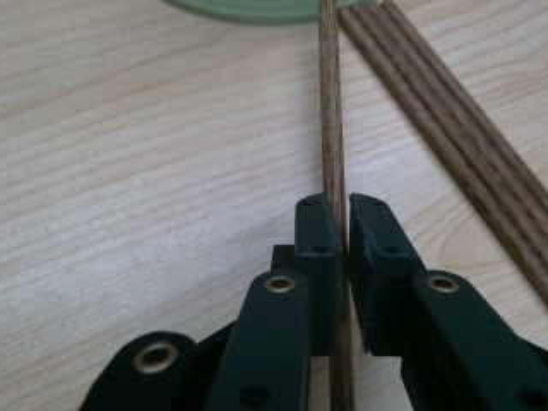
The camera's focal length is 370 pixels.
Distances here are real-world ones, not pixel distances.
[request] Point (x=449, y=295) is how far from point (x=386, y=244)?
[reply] 1.9 cm
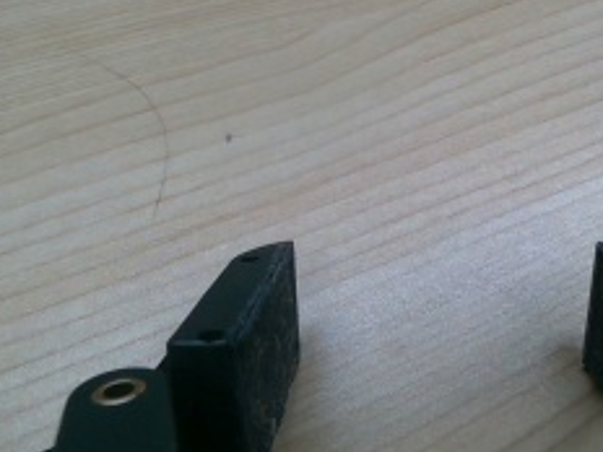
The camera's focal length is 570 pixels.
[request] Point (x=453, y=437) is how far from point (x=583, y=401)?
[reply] 3.7 cm
